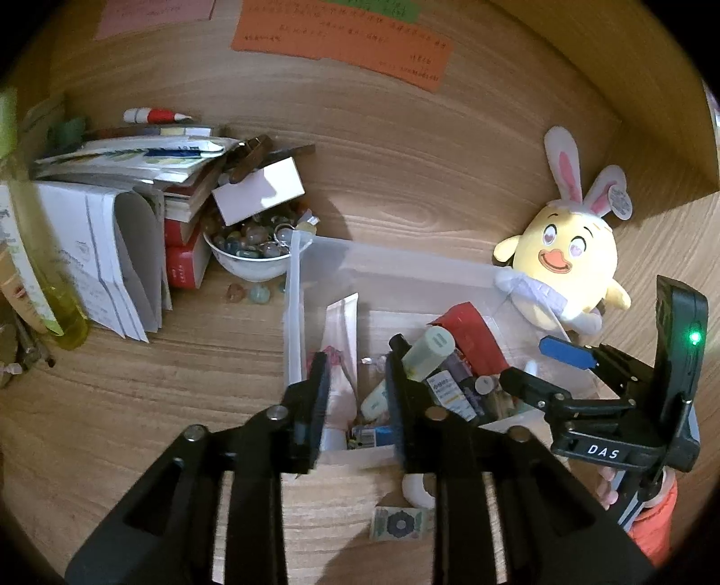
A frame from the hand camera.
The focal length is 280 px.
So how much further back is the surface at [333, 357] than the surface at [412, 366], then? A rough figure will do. 3 inches
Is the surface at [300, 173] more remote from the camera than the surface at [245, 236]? Yes
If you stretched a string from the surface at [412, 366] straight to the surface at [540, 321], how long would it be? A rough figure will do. 9 inches
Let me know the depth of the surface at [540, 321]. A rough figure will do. 10 inches
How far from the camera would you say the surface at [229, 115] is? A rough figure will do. 8 inches
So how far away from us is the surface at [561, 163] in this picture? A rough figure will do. 11 inches
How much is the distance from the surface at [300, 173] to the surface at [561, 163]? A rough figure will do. 13 inches
